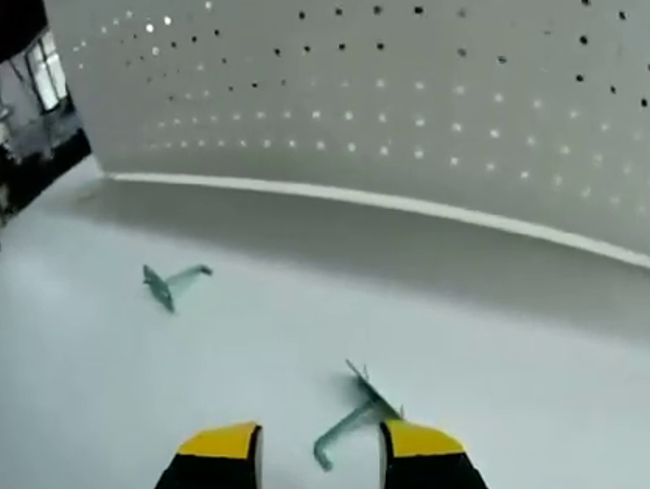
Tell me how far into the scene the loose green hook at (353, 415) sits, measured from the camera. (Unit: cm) Looks like 14.0 cm.
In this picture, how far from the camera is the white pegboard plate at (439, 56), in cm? 17.3 cm from the camera.
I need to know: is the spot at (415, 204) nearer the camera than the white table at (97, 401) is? nope
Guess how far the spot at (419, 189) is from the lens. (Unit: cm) Roughly 24.4 cm.
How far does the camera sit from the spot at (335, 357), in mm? Close to 167 mm.
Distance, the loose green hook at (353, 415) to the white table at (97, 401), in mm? Approximately 157 mm.
